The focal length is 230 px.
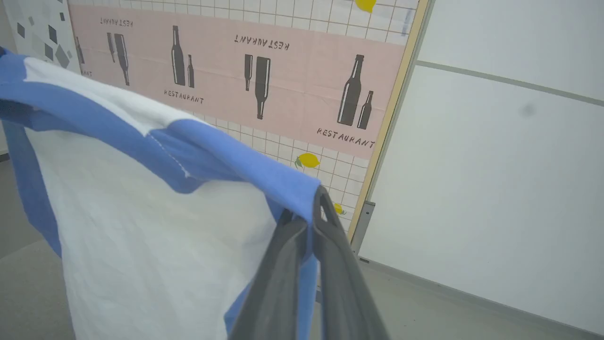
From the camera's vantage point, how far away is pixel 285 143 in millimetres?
772

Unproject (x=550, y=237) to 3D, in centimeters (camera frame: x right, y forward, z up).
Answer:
(85.1, 76.3, -23.3)

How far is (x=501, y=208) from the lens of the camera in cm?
78.8

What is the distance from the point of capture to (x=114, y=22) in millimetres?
810

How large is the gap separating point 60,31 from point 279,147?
1087mm

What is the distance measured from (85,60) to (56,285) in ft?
3.045

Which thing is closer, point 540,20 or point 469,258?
point 540,20

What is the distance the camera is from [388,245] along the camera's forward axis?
999 mm

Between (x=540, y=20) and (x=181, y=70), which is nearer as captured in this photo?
(x=540, y=20)

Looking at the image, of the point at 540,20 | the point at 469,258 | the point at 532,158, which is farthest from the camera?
the point at 469,258

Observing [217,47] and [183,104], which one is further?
[183,104]

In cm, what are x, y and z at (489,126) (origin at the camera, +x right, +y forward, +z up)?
(58.2, 71.5, 13.3)

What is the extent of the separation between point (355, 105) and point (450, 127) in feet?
1.150

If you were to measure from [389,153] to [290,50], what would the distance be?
48.8cm

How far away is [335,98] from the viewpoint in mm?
663

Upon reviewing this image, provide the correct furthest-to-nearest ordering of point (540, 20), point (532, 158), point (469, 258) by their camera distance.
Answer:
point (469, 258) > point (532, 158) > point (540, 20)

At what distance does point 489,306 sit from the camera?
0.947 m

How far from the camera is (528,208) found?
75.7cm

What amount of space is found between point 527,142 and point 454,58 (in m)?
0.345

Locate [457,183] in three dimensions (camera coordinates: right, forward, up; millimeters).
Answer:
(543, 808, -51)

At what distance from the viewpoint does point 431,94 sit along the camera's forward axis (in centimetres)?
73.7

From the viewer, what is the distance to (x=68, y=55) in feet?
3.167

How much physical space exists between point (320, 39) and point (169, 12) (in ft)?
1.675
